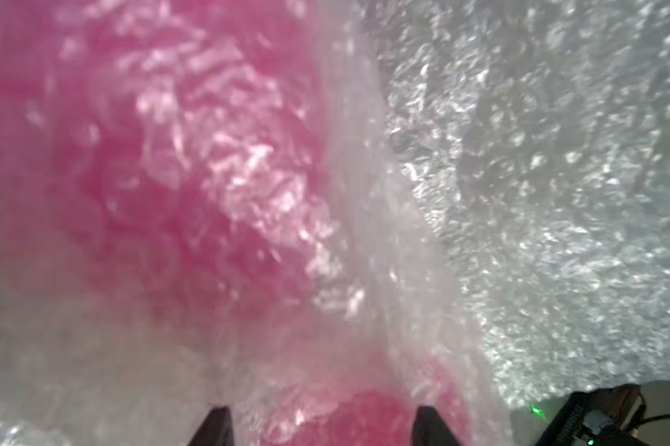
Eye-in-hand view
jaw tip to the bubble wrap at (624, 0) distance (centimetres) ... 12
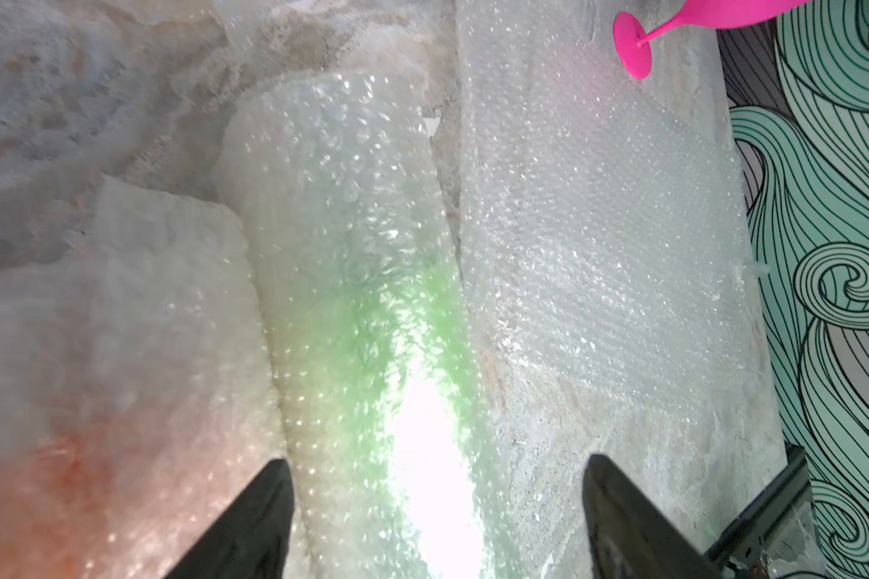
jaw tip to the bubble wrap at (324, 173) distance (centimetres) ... 10
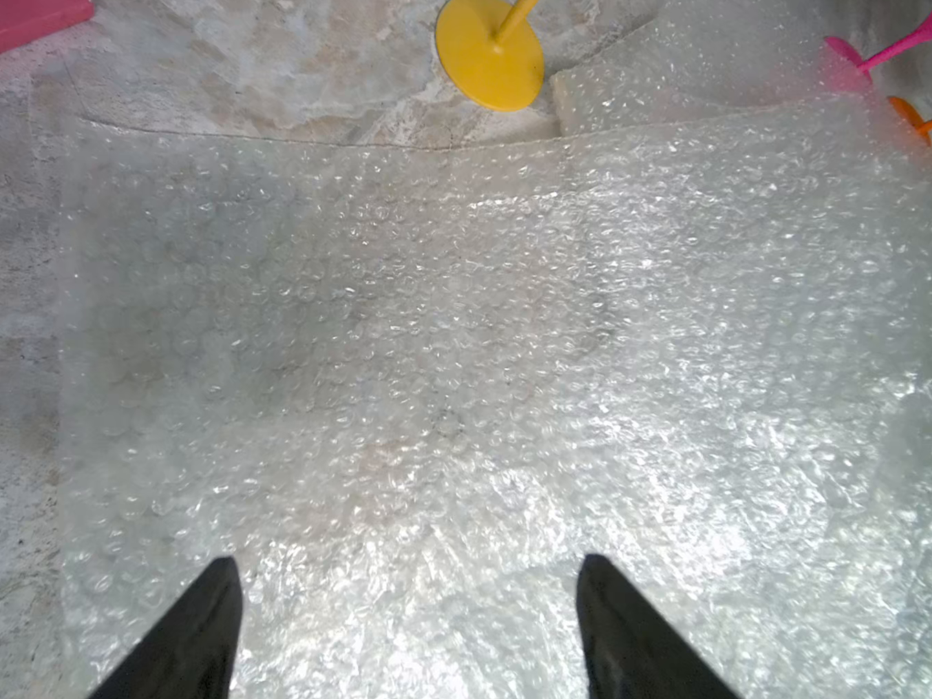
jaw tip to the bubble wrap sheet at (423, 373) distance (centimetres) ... 13
